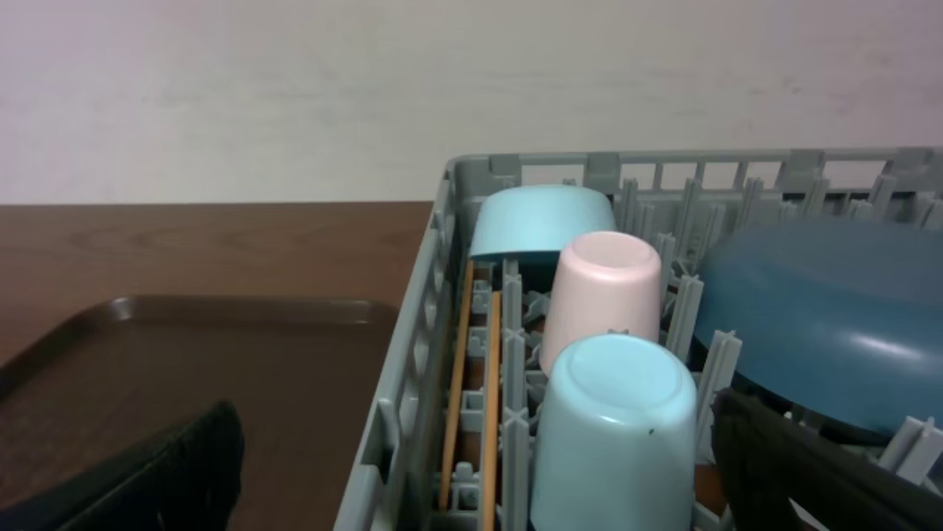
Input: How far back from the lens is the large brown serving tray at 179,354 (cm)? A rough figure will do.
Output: 38 centimeters.
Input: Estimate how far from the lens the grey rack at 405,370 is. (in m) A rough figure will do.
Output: 0.22 meters.
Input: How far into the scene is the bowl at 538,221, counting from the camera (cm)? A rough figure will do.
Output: 33 centimeters.
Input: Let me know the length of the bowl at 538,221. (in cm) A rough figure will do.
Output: 10 centimeters.
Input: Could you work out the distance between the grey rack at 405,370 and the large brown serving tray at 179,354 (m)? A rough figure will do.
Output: 0.26 meters.
